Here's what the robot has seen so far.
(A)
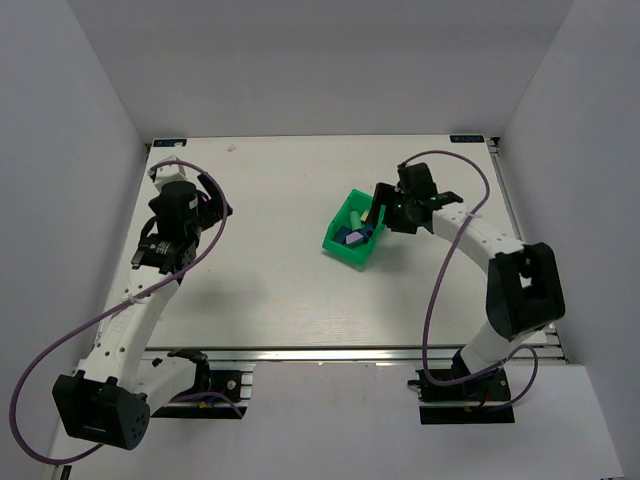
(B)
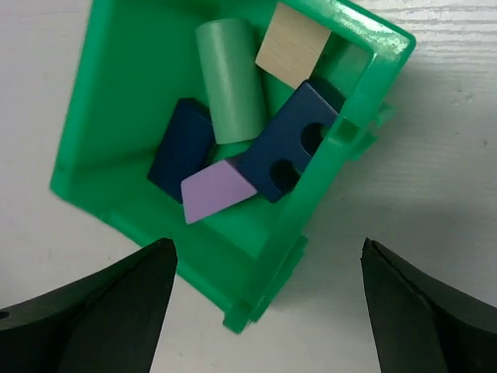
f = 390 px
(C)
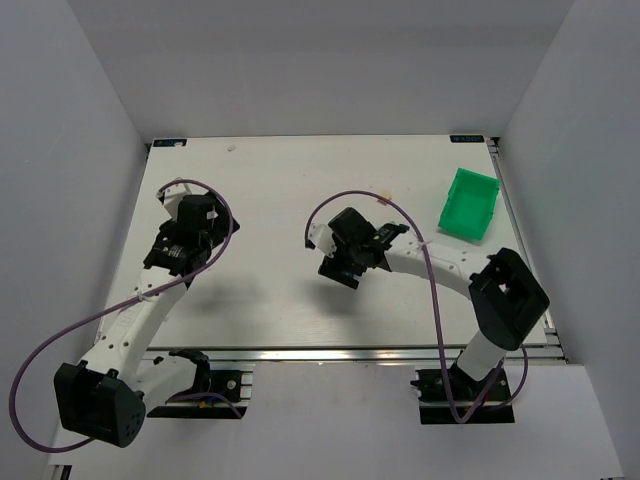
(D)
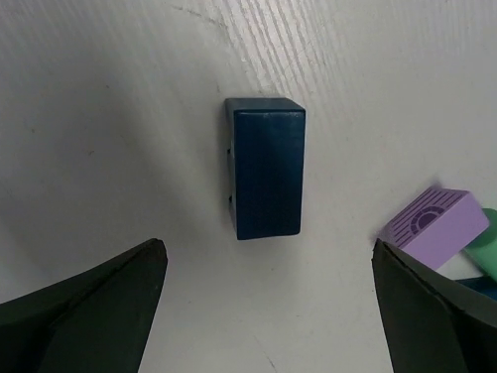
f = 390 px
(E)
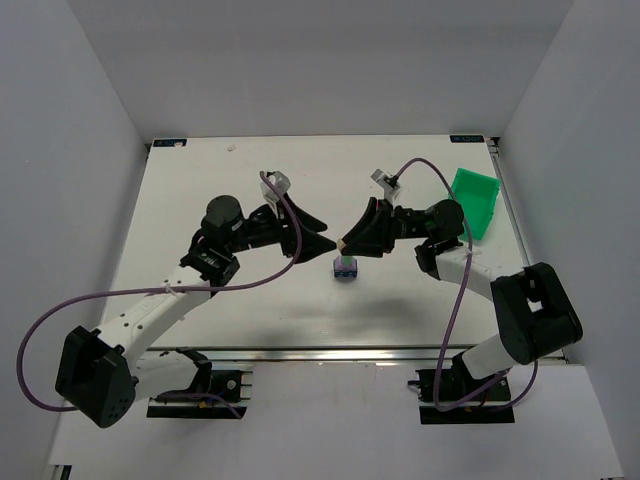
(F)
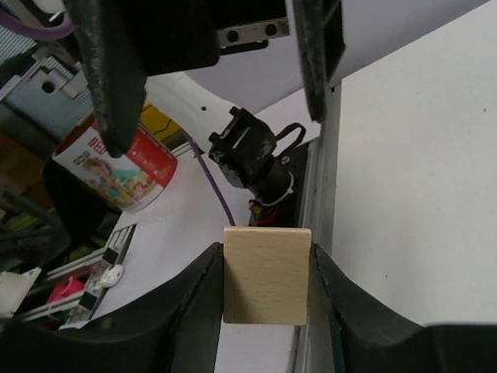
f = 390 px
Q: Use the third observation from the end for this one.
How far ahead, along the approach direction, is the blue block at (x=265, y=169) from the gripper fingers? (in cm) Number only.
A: 3.4
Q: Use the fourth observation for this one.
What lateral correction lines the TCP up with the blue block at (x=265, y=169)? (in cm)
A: left by 0.2
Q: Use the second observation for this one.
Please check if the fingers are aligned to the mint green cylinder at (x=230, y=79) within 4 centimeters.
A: yes
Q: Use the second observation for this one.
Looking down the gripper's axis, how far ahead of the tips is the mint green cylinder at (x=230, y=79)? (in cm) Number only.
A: 9.1
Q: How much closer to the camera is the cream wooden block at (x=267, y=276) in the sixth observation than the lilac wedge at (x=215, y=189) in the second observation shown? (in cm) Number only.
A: 8.3
